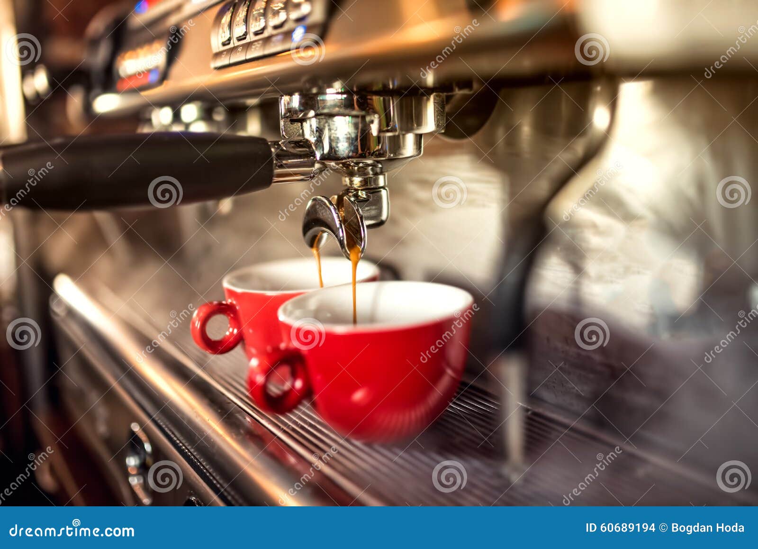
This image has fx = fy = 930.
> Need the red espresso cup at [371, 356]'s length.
9.7 cm
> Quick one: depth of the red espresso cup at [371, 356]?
38.8 cm
